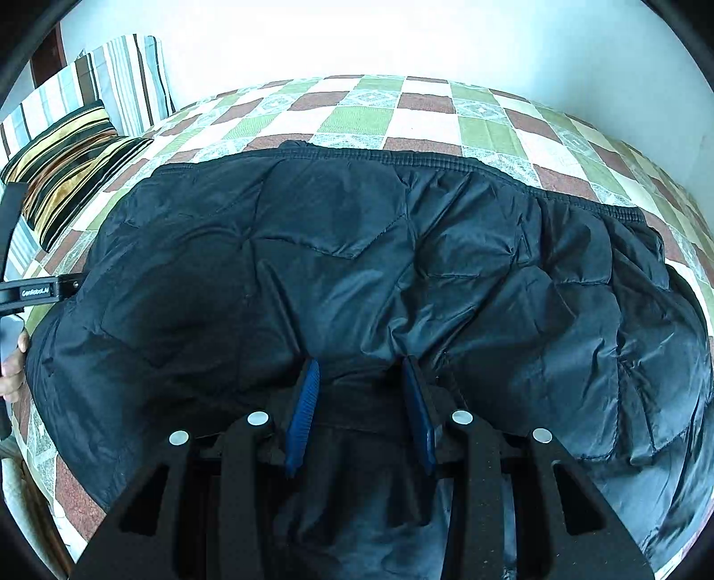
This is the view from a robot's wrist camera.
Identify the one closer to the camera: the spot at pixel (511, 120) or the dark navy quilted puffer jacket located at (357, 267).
The dark navy quilted puffer jacket located at (357, 267) is the nearer one.

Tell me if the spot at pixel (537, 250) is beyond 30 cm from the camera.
no

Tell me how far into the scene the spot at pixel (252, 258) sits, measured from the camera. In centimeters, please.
Close to 14.6 cm.

